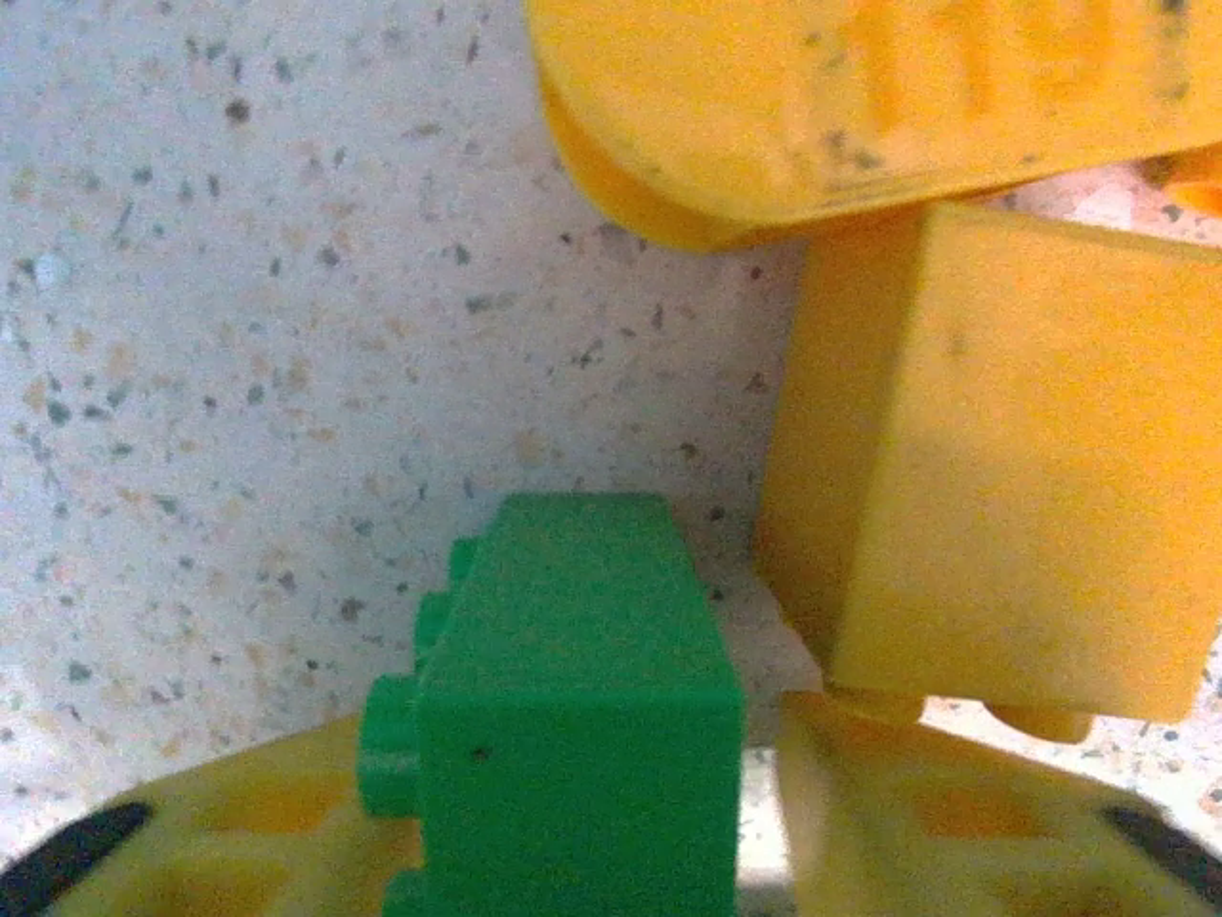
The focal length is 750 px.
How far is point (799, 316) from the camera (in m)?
0.083
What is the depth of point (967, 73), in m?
0.052
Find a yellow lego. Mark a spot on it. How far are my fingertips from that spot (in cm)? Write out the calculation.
Where the fingertips would meet: at (621, 730), depth ≈ 9.3 cm
Yellow lego: at (990, 507), depth ≈ 5.8 cm
Forward = object depth - fingertip depth = 5.8 - 9.3 = -3.5 cm
Right of the fingertips ≈ 2.9 cm
Down from the fingertips ≈ -3.0 cm
Distance = √(forward² + right² + down²) = √((-3.5)² + 2.9² + (-3.0)²) = 5.4 cm
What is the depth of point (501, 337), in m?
0.084
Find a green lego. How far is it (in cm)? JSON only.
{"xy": [562, 744], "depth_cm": 4.7}
